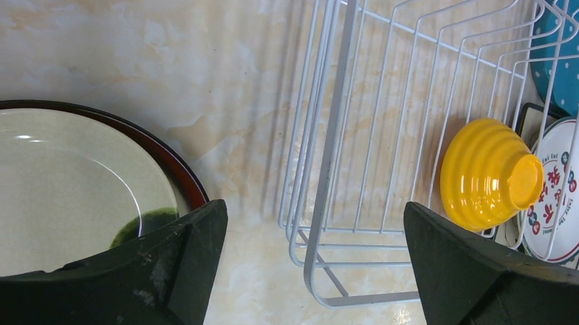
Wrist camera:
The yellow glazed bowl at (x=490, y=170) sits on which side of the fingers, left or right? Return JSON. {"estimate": "right"}
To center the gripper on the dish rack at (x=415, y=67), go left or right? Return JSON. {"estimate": "right"}
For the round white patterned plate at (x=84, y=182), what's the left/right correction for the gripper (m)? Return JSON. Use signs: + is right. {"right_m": -0.151}
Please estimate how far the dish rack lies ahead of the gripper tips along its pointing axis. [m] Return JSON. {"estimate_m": 0.212}
